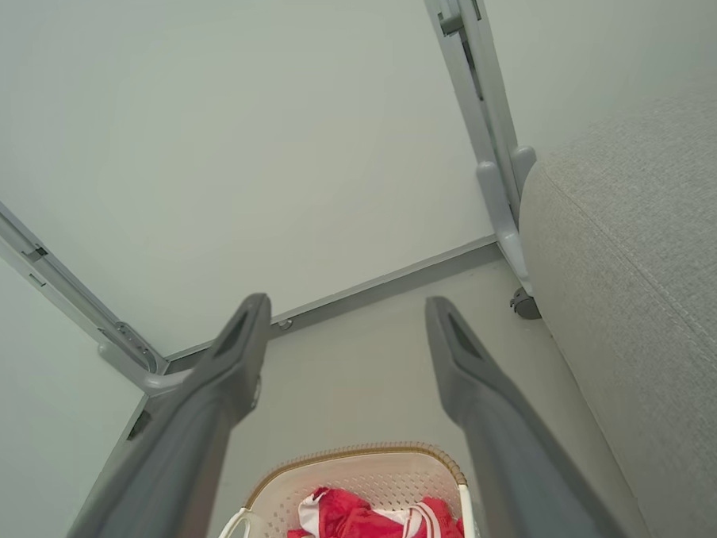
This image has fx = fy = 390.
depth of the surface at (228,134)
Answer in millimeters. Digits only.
724
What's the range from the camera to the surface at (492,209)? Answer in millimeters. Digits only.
792
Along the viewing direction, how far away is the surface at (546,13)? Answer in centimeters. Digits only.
62.1
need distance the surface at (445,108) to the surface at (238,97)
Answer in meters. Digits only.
0.370
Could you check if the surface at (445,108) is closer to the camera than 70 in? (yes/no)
yes
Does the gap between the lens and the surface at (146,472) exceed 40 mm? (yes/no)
yes
